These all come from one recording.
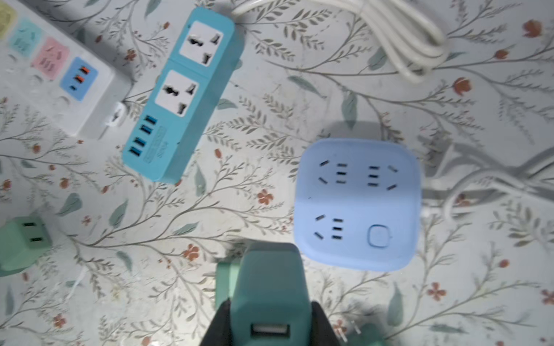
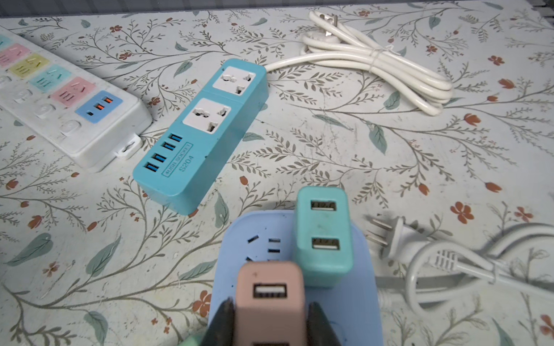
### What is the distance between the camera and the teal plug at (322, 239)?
Roughly 11 cm from the viewpoint.

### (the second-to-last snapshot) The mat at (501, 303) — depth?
The depth is 20 cm.

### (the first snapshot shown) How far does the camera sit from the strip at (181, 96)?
Roughly 23 cm from the viewpoint.

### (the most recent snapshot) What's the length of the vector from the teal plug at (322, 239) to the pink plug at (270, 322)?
Roughly 5 cm in a straight line.

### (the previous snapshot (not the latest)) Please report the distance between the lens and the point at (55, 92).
24 cm from the camera.

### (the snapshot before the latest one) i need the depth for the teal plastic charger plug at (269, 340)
7 cm or so.

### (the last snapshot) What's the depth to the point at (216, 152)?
Close to 21 cm.

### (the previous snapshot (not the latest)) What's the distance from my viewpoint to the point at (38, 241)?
I'd estimate 25 cm.

